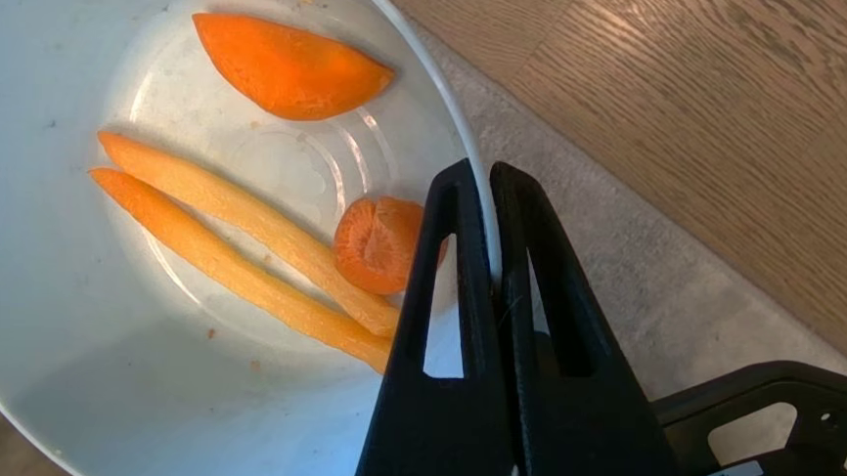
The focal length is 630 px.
**Estimate the true distance between the white dish located at (22, 173) and the scraps located at (290, 68). Answer in cm.**
Around 6.7 cm.

**will need to grip the scraps located at (290, 68), how wide is it
Answer in cm.**
Probably around 2.0 cm.

**Length of the scraps located at (290, 68) (longest side)? Answer in cm.**
It measures roughly 4.0 cm.

